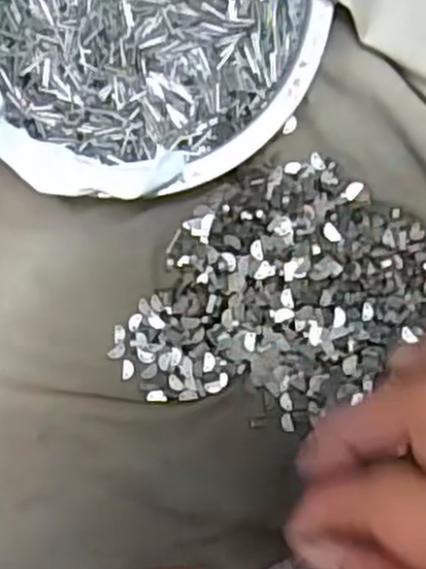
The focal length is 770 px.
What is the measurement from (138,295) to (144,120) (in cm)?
5.6

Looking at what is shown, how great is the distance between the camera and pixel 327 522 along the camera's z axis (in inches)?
8.54

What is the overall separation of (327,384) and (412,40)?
0.366 ft

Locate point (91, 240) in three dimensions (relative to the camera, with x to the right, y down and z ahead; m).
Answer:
(-0.041, -0.014, 0.256)

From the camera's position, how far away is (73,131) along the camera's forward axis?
249 mm

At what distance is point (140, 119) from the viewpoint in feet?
0.821

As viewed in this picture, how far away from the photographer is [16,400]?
0.824ft

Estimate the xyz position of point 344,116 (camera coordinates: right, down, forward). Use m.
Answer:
(0.042, -0.054, 0.263)

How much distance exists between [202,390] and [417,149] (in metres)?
0.105

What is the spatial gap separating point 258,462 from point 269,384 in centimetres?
2.8

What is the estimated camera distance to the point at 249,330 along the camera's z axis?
0.853 ft

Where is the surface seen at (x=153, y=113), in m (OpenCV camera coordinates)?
(-0.019, -0.054, 0.251)

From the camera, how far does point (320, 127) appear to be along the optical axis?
0.864 feet

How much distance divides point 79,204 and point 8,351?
55 mm

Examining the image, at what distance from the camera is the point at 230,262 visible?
0.836 feet

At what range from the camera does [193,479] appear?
0.856 feet

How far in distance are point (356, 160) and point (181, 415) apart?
10.3cm

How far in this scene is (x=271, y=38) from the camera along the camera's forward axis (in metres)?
0.258
